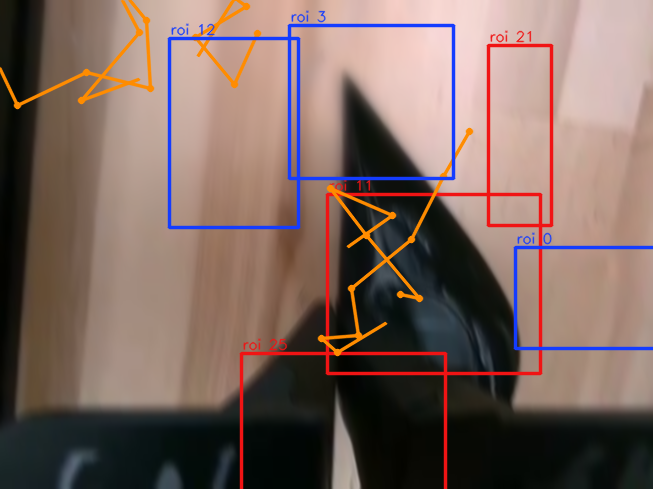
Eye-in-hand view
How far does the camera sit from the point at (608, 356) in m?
0.126

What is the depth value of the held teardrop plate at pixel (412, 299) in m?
0.107

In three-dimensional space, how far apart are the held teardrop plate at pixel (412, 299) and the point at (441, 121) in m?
0.045

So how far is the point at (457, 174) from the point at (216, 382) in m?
0.081

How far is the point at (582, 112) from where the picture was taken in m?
0.118

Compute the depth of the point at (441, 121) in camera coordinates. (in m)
0.113

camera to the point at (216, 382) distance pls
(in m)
0.111

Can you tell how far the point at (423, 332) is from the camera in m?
0.107

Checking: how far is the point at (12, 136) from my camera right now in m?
0.094

